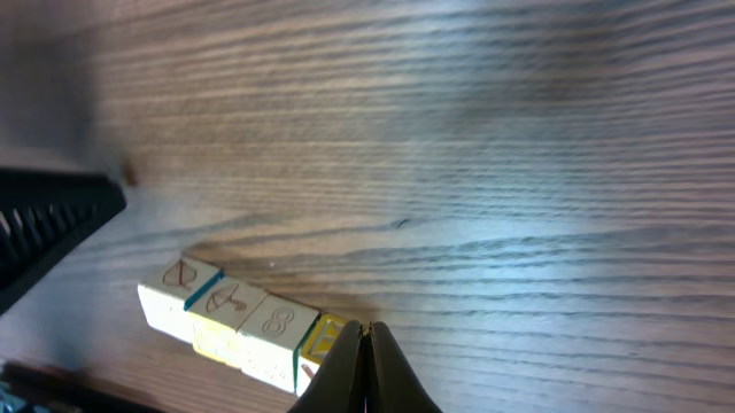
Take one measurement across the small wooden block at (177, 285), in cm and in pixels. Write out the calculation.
Real span: about 4.0 cm
Opposite edges: (157, 328), (190, 258)
Span in pixels = sqrt((190 - 157)^2 + (328 - 258)^2) = 77 px
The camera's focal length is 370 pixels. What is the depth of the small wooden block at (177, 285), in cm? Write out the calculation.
Depth = focal length * real span / span in pixels = 370 * 4.0 / 77 = 19.2 cm
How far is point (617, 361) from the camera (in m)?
0.15
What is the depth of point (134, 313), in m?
0.27
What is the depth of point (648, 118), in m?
0.11
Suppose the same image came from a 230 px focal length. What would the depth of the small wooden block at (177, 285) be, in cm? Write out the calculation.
Depth = focal length * real span / span in pixels = 230 * 4.0 / 77 = 11.9 cm
